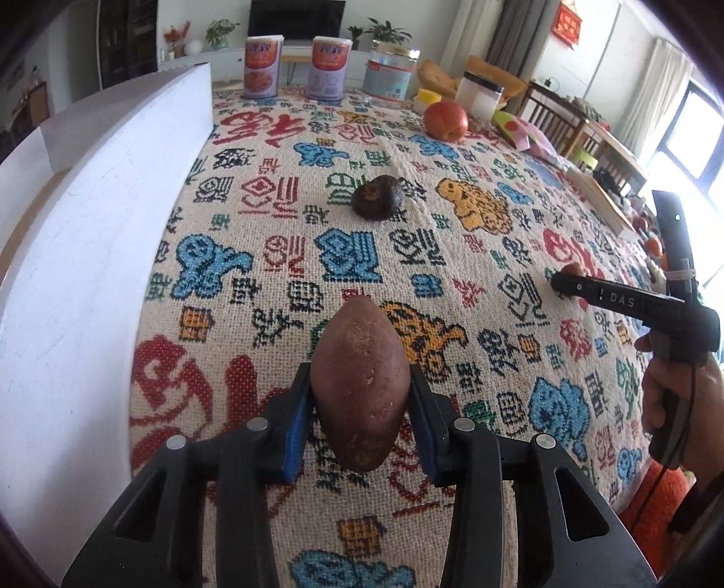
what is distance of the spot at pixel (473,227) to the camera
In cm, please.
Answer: 24.7 cm.
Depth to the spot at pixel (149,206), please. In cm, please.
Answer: 14.8 cm.
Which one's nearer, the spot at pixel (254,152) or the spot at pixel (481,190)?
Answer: The spot at pixel (254,152).
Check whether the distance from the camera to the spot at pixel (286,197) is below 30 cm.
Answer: Yes.
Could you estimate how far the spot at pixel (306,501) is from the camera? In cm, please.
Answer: 10.7 cm.
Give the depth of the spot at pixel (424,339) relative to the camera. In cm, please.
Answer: 17.0 cm.
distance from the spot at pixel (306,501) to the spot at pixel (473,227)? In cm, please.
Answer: 25.6 cm.
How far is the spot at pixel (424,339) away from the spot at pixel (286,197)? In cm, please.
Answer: 16.0 cm.
